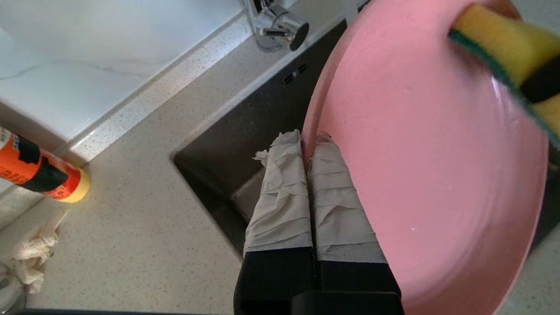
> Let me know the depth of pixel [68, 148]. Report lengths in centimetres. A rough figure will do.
around 49 centimetres
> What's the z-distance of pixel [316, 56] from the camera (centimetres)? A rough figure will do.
around 58 centimetres
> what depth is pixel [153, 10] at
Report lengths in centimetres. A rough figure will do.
around 45 centimetres
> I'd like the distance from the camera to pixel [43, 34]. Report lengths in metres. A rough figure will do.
around 0.38 metres
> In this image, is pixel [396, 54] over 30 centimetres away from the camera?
no
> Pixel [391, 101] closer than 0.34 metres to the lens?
yes
